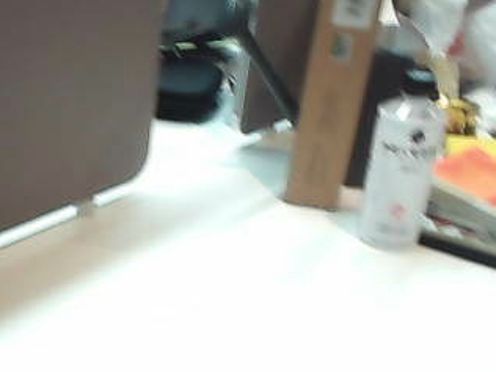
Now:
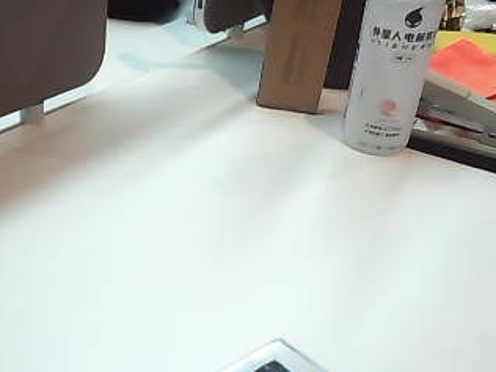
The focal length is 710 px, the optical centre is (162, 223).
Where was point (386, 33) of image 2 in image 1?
[394, 148]
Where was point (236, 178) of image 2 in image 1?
[260, 268]
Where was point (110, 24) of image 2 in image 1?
[157, 125]
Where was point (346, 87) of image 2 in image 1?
[362, 188]
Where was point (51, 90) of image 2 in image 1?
[100, 187]
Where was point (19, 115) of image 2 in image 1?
[75, 209]
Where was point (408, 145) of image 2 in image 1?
[418, 241]
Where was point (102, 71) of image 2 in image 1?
[147, 169]
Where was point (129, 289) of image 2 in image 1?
[163, 364]
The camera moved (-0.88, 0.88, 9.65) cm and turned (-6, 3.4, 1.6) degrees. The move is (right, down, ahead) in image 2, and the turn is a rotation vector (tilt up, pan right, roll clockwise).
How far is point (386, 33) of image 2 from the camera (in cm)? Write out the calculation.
In image 1: (394, 148)
Lens distortion: small
Without the rotation = (394, 148) rotated by (6, -3.4, -1.6) degrees = (348, 68)
Disparity in x = 348 - 386 = -38 px
Pixels from centre = 348 - 162 = 186 px
Depth = (focal length * move right - pixels from centre * move ahead) / disparity = (710 * (-0.88) - 186 * 9.65) / (-38) = (-624.8 - 1794.9) / (-38) = -2419.7 / (-38) = 63.7 cm
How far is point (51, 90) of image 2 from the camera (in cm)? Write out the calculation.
In image 1: (100, 187)
Lens distortion: small
Without the rotation = (100, 187) rotated by (6, -3.4, -1.6) degrees = (54, 114)
Disparity in y = 114 - 90 = 24 px
Pixels from centre = 114 - 223 = -109 px
Depth = (focal length * move down - pixels from centre * move ahead) / disparity = (710 * 0.88 - (-109) * 9.65) / 24 = (624.8 - (-1051.85)) / 24 = 1676.65 / 24 = 69.9 cm
